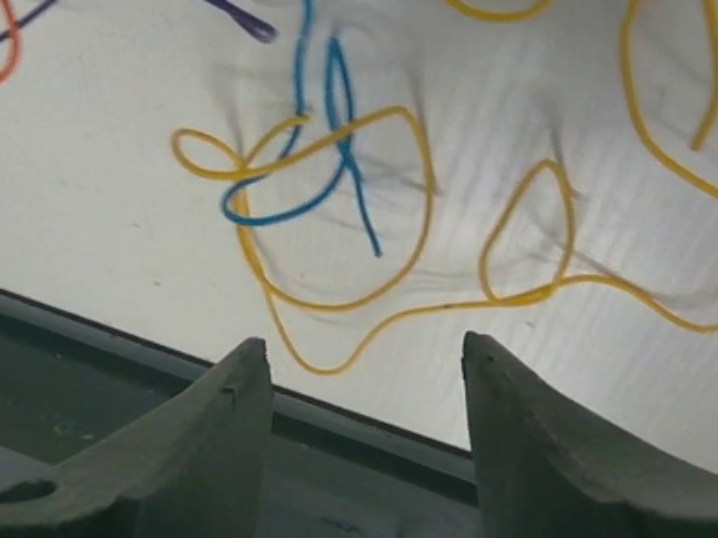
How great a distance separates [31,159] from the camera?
232 millimetres

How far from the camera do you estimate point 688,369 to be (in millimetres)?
203

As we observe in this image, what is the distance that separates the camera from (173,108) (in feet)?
0.64

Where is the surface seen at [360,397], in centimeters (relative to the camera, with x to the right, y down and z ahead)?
(0.1, 4.9, 27.1)

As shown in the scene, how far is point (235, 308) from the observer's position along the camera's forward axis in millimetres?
255

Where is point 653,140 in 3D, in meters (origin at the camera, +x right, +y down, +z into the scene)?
(0.066, -0.029, 0.156)

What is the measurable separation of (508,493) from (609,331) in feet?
0.37

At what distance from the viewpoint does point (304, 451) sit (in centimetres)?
31.3

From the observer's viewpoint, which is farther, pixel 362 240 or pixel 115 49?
pixel 362 240

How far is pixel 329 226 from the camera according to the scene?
0.687 feet

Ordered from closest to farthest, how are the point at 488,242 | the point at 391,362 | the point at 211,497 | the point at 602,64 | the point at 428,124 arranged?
the point at 211,497, the point at 602,64, the point at 428,124, the point at 488,242, the point at 391,362

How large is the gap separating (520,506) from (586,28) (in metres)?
0.10

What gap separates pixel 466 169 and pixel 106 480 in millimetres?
124

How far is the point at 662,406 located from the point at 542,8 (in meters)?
0.14

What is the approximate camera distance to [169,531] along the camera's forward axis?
0.08 m

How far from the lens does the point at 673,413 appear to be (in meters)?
0.22

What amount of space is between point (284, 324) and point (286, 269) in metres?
0.03

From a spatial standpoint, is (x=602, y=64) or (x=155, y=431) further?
(x=602, y=64)

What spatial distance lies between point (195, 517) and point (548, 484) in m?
0.04

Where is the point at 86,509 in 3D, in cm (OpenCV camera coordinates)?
(-2.4, 2.1, 6.3)

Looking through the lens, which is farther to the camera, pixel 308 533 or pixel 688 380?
pixel 308 533

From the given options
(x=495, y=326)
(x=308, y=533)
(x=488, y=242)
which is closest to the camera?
(x=488, y=242)

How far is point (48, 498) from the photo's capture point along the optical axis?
0.07m
